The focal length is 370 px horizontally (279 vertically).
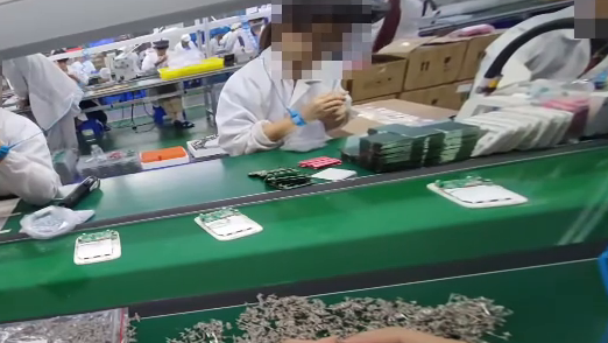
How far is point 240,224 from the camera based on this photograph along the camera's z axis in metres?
0.724

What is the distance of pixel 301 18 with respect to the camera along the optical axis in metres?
1.117

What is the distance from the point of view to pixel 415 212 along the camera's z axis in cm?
143.1

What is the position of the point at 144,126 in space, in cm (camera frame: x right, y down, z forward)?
(-187.5, -83.5, 458.9)

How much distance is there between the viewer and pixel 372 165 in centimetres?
101.6

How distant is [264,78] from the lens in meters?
1.196

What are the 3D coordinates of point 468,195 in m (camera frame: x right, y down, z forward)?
(0.267, 0.069, 0.873)

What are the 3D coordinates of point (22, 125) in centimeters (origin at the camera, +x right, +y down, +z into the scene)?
(-69.5, -19.7, 82.8)

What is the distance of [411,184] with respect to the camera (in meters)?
1.384

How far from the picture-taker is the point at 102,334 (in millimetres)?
383

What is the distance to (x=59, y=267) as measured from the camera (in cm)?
98.4

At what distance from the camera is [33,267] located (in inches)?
36.87
